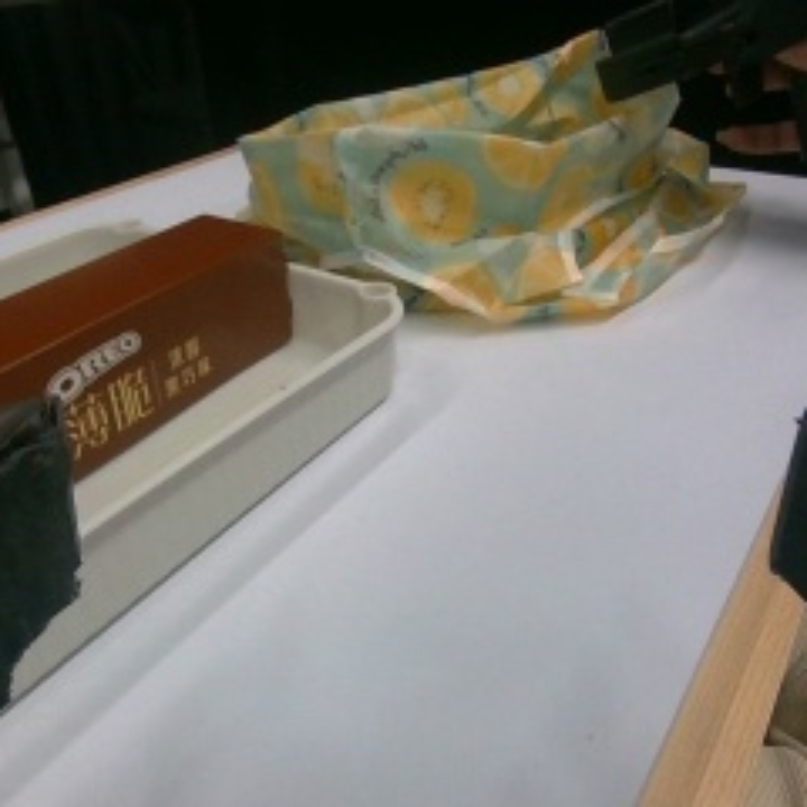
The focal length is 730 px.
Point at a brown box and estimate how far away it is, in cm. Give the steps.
Position in the image: (126, 337)
Endpoints: (16, 293), (91, 469)
Apparent size = √((91 - 16)² + (469 - 293)²) = 191 px
Real size ≈ 7.1 cm
Distance = focal length × real size / apparent size = 730 × 7.1 / 191 = 27.1 cm
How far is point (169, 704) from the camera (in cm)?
19.2
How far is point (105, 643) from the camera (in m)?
0.208
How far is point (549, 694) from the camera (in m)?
0.189
